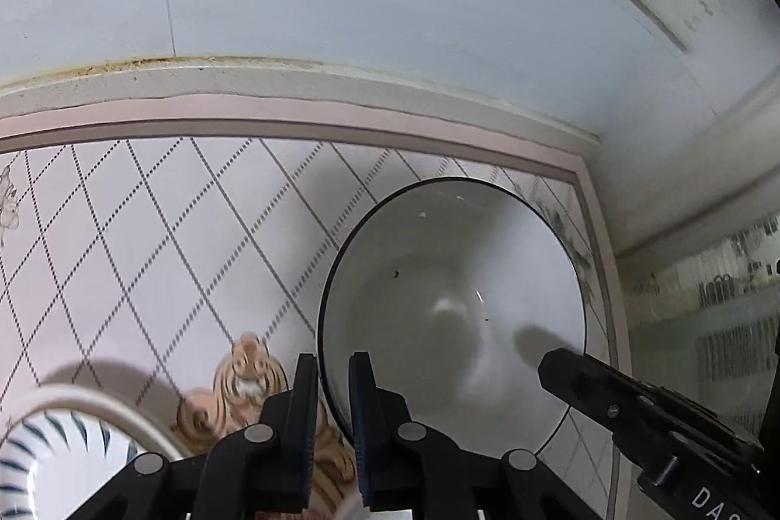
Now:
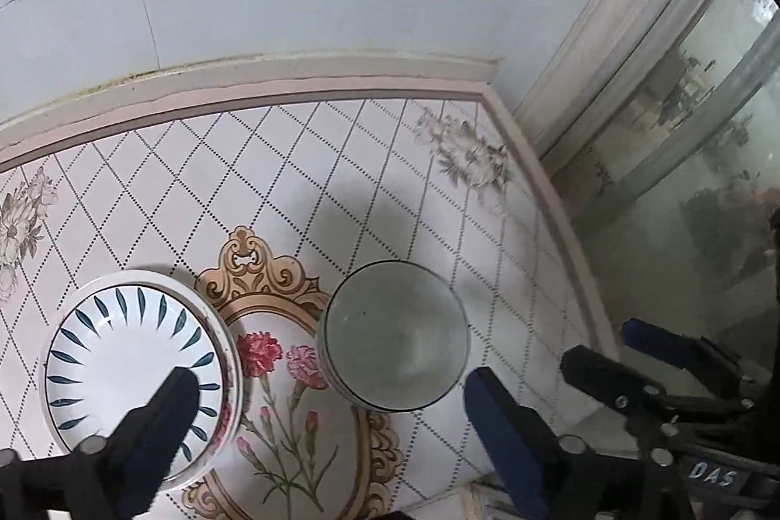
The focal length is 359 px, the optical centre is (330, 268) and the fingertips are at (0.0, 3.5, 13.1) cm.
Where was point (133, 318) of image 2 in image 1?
[95, 445]
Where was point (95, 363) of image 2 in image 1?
[51, 481]
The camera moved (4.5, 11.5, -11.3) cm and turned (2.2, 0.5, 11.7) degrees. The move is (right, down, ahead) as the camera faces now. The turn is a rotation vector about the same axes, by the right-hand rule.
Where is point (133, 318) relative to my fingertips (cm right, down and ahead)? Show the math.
In image 1: (95, 445)
Lens distortion: too large to triangulate
Depth by eye ≈ 29.5 cm
Right of the camera ≈ -18.3 cm
Down from the camera ≈ 4.6 cm
Offset = (right, down, depth) − fingertips = (-18.3, 4.6, 29.5) − (0.0, 3.5, 13.1) = (-18.3, 1.1, 16.4) cm
Would closing now pinch that exact spot? no
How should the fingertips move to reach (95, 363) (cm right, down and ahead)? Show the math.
In image 1: (51, 481)
Lens distortion: too large to triangulate
Depth by eye ≈ 27.6 cm
Right of the camera ≈ -22.1 cm
Down from the camera ≈ 8.9 cm
Offset = (right, down, depth) − fingertips = (-22.1, 8.9, 27.6) − (0.0, 3.5, 13.1) = (-22.1, 5.4, 14.5) cm
Would closing now pinch that exact spot? no
